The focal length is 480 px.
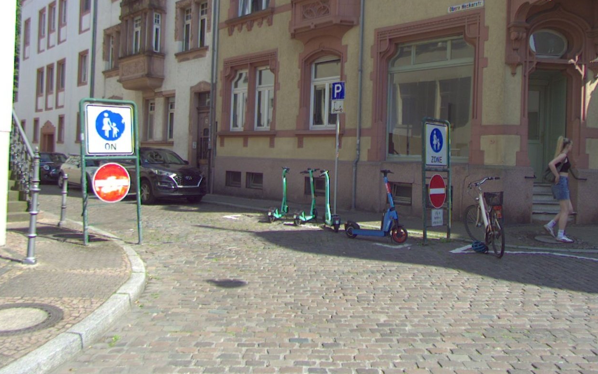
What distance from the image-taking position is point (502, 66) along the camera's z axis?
983 centimetres

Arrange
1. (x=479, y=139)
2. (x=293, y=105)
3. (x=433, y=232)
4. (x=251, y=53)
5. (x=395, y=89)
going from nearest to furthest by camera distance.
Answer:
(x=433, y=232)
(x=479, y=139)
(x=395, y=89)
(x=293, y=105)
(x=251, y=53)

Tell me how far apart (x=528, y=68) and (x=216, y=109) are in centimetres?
1022

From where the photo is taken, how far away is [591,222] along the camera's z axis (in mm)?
10019

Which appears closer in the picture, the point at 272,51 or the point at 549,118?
the point at 549,118

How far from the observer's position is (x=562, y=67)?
10.1 meters

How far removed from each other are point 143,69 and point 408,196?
40.4ft

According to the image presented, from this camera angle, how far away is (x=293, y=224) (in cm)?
1044

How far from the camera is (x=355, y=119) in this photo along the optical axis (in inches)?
492

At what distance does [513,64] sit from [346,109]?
4.27 meters

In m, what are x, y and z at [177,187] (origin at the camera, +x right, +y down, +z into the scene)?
(-3.42, 0.00, 13.34)

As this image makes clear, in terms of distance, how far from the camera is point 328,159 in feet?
42.9

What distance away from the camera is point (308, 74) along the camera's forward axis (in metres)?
13.8

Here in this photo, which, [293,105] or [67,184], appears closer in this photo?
[67,184]

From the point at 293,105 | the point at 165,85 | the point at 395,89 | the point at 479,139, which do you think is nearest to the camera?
the point at 479,139

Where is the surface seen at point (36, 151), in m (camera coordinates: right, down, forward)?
(-5.11, -0.67, 9.11)

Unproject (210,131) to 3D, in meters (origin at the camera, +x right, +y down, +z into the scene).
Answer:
(-3.14, -1.87, 16.63)

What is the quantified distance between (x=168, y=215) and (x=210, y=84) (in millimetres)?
6972

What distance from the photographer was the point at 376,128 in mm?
12005

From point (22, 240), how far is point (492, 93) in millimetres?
9111

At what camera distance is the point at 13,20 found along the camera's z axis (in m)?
6.29

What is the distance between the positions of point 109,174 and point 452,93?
12.5 meters

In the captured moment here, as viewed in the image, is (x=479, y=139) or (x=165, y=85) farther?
(x=165, y=85)
